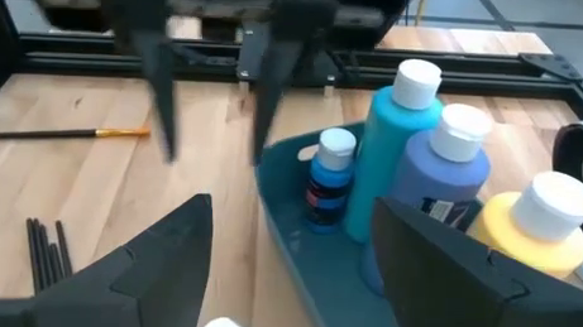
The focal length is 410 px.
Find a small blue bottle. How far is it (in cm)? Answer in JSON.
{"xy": [331, 162], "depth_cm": 31.0}
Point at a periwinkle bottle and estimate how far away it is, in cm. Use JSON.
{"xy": [444, 166], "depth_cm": 23.4}
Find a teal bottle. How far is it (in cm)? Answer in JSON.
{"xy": [405, 106], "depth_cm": 27.1}
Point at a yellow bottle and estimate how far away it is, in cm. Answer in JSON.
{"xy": [529, 222], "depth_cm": 19.5}
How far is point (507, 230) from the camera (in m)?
0.203
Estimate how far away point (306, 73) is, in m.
0.507
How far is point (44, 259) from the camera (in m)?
0.337
